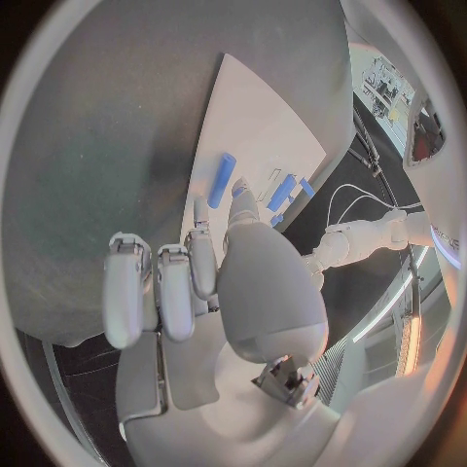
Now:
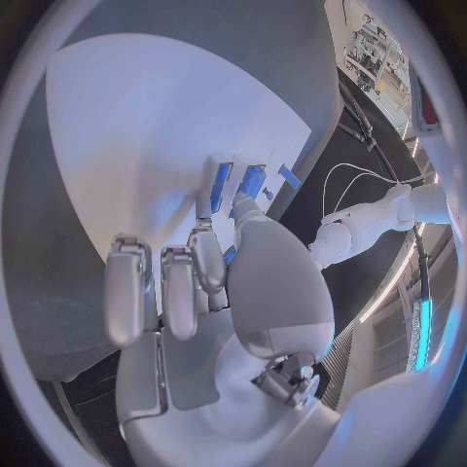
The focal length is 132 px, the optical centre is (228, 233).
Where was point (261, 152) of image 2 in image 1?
[293, 164]
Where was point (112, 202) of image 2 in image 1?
[216, 169]
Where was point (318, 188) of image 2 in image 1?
[325, 202]
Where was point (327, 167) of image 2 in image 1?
[335, 185]
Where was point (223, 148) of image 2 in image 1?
[276, 157]
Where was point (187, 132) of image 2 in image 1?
[265, 143]
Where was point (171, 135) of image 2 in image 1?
[259, 142]
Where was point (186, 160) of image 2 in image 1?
[259, 158]
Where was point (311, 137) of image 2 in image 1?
[325, 157]
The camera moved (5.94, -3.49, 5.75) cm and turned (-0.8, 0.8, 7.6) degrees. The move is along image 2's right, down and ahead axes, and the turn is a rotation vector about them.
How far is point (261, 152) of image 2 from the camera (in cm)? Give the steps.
Match in image 1: (293, 164)
Lens distortion: too large to triangulate
Depth by eye ≈ 16.1 cm
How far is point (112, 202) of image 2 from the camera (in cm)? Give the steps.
Match in image 1: (216, 169)
Lens distortion: too large to triangulate
Depth by eye ≈ 6.9 cm
